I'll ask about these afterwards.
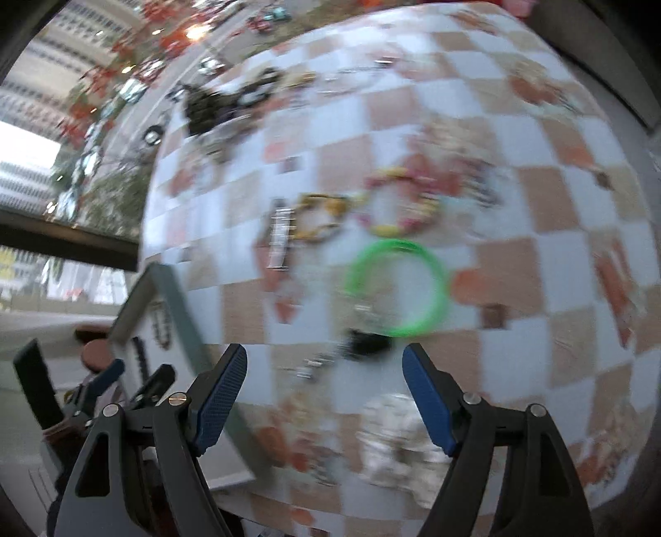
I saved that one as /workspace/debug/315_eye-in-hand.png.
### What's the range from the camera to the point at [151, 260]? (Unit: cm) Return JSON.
{"value_cm": 33.6}

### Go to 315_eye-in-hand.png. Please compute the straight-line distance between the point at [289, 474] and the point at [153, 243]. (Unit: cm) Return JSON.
{"value_cm": 37.8}

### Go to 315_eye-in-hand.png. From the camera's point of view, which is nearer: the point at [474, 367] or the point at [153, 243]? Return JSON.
{"value": "point at [474, 367]"}

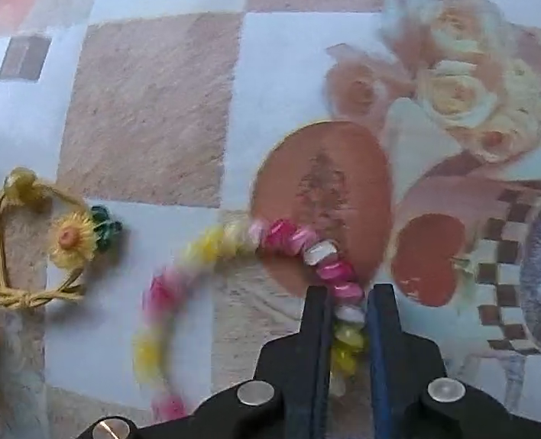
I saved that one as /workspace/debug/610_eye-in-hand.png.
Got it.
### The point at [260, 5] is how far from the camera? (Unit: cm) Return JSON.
{"value_cm": 14.7}

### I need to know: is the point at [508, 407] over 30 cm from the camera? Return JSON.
{"value": false}

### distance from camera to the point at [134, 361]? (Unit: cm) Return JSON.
{"value_cm": 14.3}

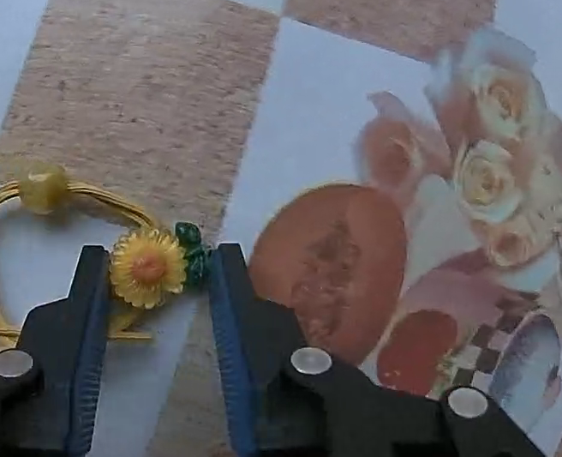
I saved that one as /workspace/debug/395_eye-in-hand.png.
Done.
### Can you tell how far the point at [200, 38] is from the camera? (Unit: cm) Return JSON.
{"value_cm": 13.2}

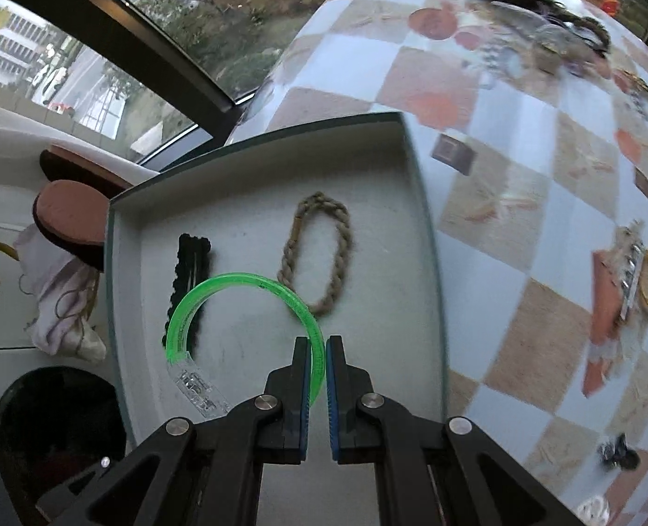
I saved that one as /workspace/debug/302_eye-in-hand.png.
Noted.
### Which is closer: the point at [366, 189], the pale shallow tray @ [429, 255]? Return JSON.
{"value": "pale shallow tray @ [429, 255]"}

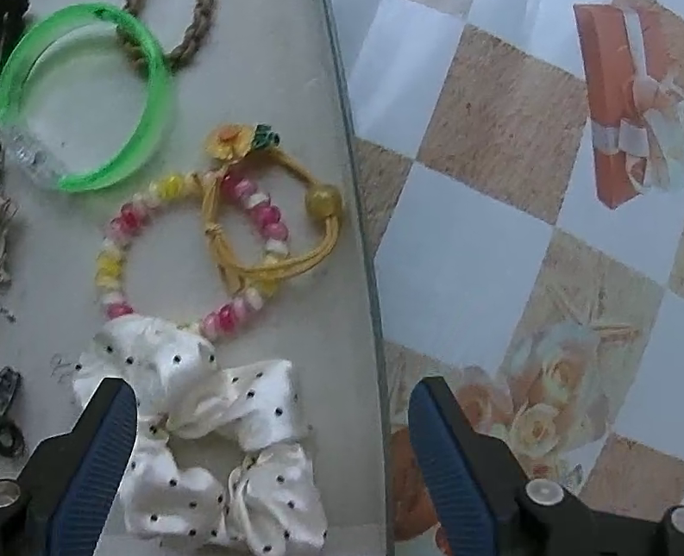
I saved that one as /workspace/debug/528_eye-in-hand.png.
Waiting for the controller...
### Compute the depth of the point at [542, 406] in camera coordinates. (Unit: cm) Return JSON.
{"value_cm": 20.4}

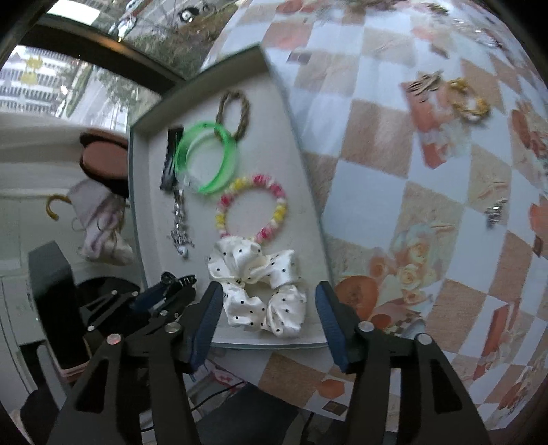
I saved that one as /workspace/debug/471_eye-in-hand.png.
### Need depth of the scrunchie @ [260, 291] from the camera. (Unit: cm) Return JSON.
{"value_cm": 17.8}

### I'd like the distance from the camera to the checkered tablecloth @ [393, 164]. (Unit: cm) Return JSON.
{"value_cm": 15.0}

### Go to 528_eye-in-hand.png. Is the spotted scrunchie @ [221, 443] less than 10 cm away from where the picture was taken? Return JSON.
{"value": false}

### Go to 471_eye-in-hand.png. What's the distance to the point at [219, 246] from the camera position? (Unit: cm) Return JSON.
{"value_cm": 18.4}

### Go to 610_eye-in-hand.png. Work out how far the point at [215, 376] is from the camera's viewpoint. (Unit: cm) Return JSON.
{"value_cm": 13.7}

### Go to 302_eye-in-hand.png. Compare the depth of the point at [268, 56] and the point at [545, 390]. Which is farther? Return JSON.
{"value": "point at [268, 56]"}

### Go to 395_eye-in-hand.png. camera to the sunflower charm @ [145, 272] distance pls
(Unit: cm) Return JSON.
{"value_cm": 11.9}

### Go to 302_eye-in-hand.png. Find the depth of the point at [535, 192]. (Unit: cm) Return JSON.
{"value_cm": 13.6}

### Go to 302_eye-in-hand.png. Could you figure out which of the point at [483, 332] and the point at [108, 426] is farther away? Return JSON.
{"value": "point at [108, 426]"}

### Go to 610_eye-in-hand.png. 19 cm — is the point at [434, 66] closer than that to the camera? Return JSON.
{"value": true}

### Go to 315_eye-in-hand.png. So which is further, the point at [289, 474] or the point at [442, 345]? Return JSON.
{"value": "point at [289, 474]"}

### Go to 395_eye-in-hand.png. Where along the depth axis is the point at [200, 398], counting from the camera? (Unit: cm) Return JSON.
{"value_cm": 13.3}

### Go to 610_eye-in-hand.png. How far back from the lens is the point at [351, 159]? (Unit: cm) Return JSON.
{"value_cm": 13.6}

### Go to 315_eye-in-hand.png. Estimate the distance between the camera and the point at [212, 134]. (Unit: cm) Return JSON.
{"value_cm": 28.5}

